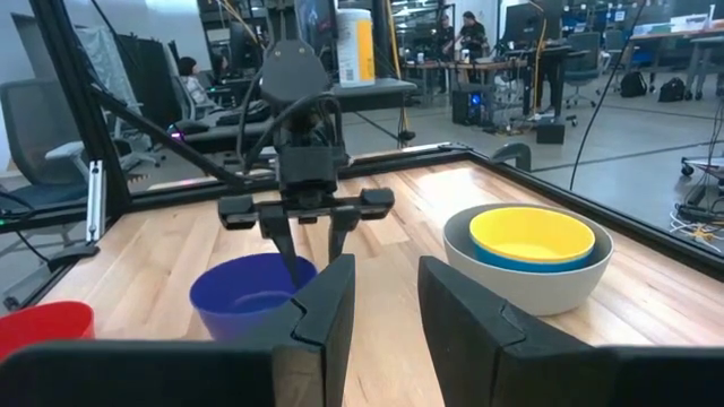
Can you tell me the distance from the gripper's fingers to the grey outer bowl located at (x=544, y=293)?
approx. 268 mm

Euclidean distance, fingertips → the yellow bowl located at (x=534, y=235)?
approx. 355 mm

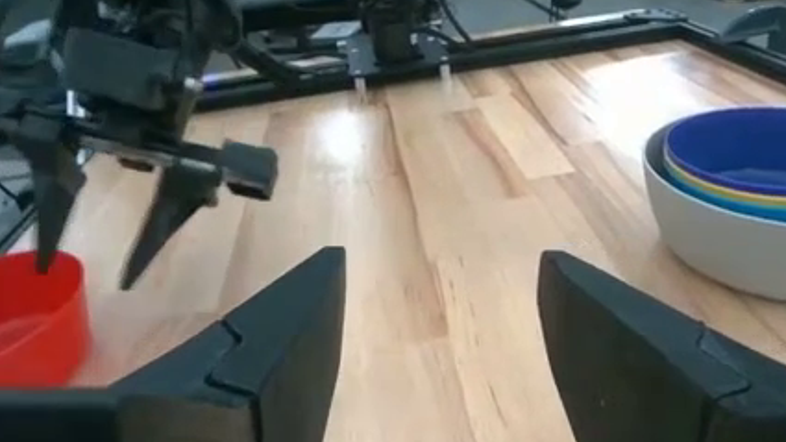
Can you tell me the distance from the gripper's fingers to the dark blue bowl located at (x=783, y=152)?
approx. 385 mm

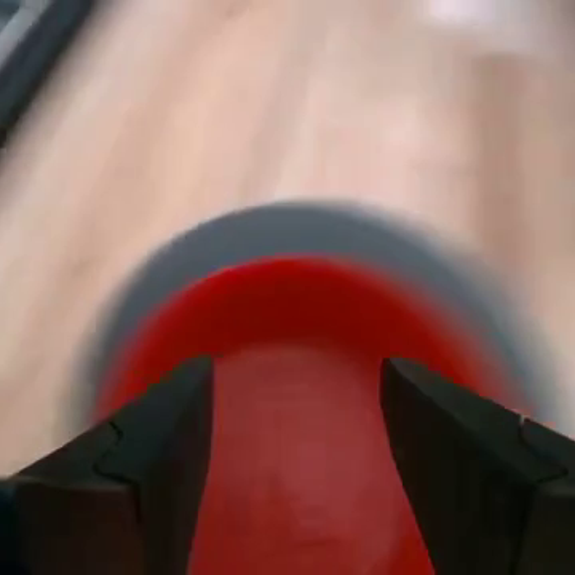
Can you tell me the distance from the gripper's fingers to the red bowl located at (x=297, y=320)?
approx. 71 mm

